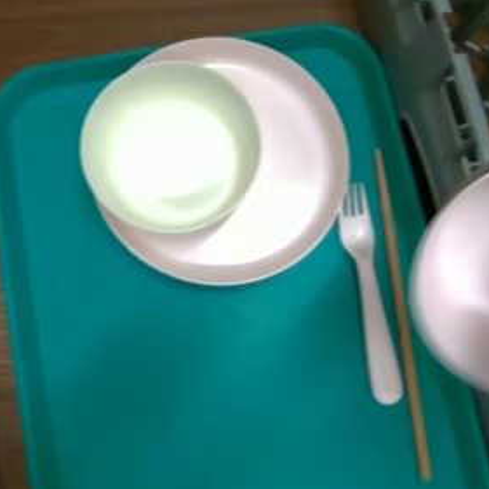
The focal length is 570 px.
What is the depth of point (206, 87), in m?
0.40
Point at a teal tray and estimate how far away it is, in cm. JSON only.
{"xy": [213, 434], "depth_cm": 38.8}
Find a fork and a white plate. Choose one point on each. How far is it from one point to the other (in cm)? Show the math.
Fork: pixel (355, 220), depth ≈ 42.1 cm
White plate: pixel (258, 242), depth ≈ 41.2 cm
Offset across the image ≈ 7.4 cm
Depth offset = 42.1 - 41.2 = 0.9 cm
Straight-line distance = √(offset across the image² + depth offset²) = √(7.4² + 0.9²) = 7.5 cm
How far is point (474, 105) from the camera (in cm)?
34.4
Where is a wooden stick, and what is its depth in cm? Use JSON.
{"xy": [381, 181], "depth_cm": 43.2}
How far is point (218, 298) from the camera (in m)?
0.41
